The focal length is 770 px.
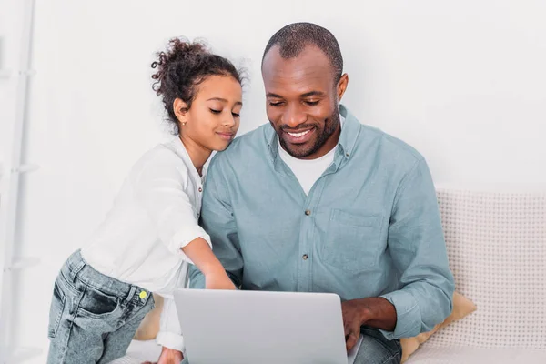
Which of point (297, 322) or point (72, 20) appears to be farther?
point (72, 20)

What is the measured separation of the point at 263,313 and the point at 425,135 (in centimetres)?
103

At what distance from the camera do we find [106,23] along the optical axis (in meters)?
2.52

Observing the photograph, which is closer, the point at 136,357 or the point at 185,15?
the point at 136,357

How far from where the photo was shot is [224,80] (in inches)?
78.7

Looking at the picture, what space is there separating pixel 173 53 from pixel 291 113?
0.45m

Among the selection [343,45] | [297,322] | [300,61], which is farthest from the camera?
[343,45]

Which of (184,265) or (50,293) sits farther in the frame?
(50,293)

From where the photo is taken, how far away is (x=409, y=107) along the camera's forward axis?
2.31 meters

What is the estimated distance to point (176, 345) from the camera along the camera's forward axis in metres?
1.96

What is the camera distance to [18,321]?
2705mm

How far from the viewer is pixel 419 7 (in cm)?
228

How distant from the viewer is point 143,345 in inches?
86.4

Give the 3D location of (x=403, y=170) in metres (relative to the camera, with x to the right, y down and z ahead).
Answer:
(0.32, -0.03, 1.89)

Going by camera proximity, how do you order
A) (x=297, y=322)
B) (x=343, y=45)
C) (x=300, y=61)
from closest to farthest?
(x=297, y=322)
(x=300, y=61)
(x=343, y=45)

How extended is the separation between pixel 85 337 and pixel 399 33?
1.24m

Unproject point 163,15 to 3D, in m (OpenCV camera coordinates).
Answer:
(-0.35, -0.53, 2.47)

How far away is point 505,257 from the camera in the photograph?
2018 mm

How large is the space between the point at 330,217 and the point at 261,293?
49cm

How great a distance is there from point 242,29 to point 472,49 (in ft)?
2.29

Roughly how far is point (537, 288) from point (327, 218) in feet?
1.93

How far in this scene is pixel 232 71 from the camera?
2.04 meters

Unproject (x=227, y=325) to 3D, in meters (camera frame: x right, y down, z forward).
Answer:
(-0.09, 0.28, 1.53)
